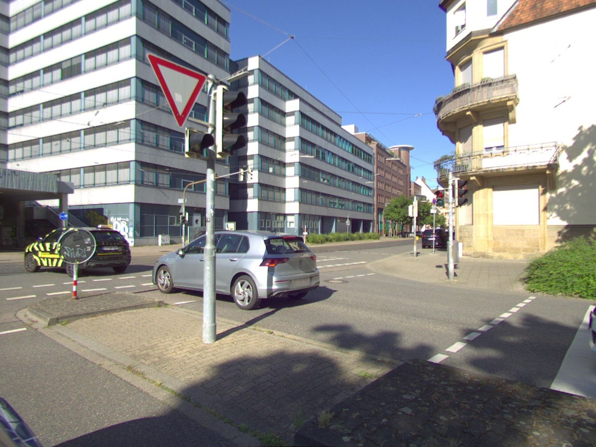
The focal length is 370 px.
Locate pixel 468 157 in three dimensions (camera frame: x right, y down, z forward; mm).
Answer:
(8466, -3218, 18607)

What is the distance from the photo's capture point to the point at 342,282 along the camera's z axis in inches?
436

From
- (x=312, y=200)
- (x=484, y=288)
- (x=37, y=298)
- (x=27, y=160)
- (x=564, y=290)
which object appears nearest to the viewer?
(x=37, y=298)

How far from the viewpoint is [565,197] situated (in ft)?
55.1

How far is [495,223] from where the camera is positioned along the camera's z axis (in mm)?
18784

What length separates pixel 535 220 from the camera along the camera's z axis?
17.7 meters

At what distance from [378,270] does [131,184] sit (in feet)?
87.9

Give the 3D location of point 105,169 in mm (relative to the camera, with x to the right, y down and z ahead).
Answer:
(-18621, -5037, 35662)

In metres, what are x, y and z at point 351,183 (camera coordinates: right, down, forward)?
(10.80, -7.90, 75.82)

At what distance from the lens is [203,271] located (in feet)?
24.7

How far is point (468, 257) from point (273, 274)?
16.3 metres

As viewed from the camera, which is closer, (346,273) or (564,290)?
(564,290)

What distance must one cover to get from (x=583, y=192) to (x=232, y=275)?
1675 cm

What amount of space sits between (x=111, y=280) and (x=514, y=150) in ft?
56.9

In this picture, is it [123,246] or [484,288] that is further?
[123,246]

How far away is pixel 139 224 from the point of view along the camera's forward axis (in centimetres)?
3427

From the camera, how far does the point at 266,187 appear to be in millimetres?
51725

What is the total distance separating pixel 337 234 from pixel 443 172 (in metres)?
36.4

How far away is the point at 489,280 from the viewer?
1184cm

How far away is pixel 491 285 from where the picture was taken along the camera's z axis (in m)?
11.0

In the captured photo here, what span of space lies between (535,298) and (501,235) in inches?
411

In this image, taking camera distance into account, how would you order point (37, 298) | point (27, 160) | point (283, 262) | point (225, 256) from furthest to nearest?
1. point (27, 160)
2. point (37, 298)
3. point (225, 256)
4. point (283, 262)
